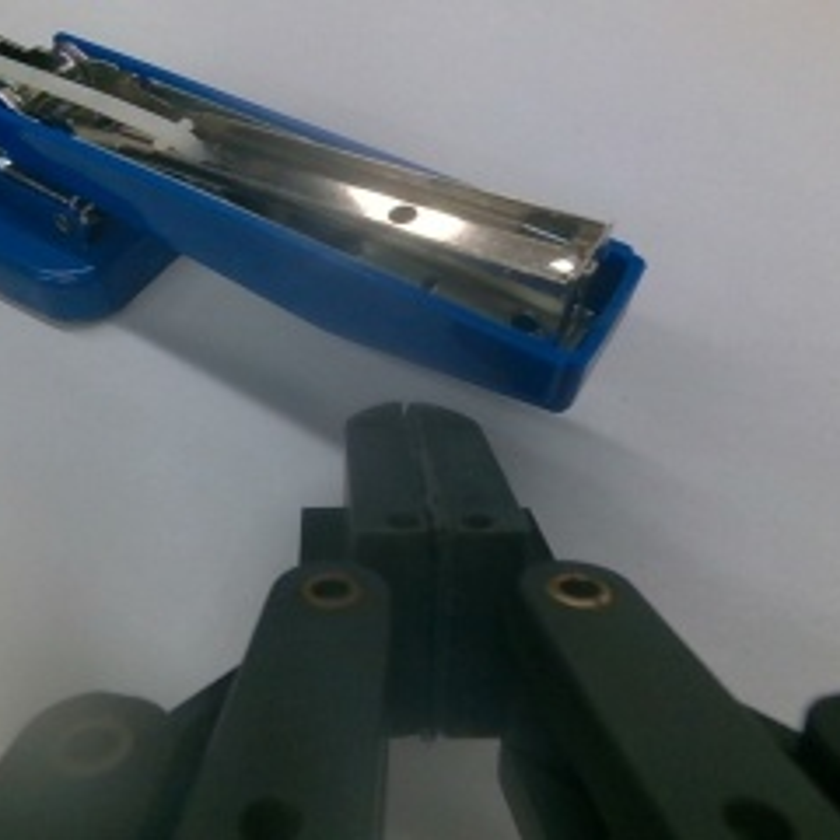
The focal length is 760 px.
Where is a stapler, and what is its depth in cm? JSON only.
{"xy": [57, 166], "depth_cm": 13.0}
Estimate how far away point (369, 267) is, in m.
0.10
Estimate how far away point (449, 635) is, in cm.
7.6
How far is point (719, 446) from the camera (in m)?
0.13
